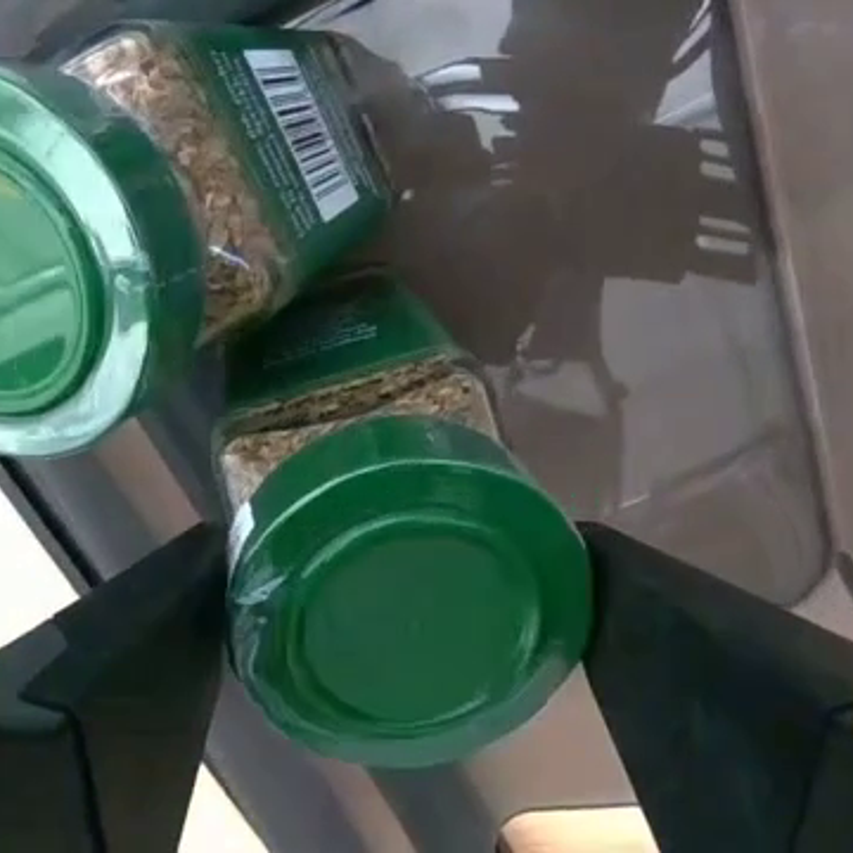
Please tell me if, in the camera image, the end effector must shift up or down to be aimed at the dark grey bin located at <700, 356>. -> up
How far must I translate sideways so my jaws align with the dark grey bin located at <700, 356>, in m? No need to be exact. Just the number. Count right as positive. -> 0.08
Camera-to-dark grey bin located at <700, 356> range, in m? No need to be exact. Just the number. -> 0.18
